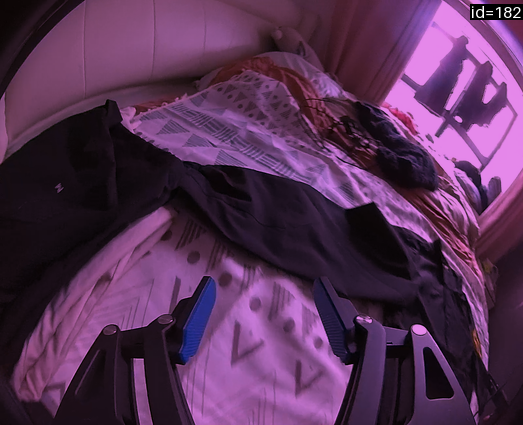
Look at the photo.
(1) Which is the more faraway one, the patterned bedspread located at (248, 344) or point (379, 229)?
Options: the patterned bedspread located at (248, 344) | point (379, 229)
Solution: point (379, 229)
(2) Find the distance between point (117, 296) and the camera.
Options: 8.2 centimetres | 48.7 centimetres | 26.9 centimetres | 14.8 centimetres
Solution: 14.8 centimetres
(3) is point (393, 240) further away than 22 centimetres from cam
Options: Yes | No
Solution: Yes
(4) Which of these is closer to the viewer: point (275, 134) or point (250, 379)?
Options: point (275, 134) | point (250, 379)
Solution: point (250, 379)
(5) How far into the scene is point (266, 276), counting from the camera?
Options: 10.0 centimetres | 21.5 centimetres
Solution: 21.5 centimetres
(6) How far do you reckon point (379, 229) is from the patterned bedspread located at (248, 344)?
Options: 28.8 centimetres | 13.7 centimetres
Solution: 28.8 centimetres
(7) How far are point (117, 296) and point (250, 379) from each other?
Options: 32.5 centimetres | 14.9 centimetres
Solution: 14.9 centimetres
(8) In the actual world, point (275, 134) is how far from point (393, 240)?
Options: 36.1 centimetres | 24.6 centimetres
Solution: 36.1 centimetres
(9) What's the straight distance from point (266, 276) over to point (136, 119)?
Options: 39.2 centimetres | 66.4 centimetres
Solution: 39.2 centimetres
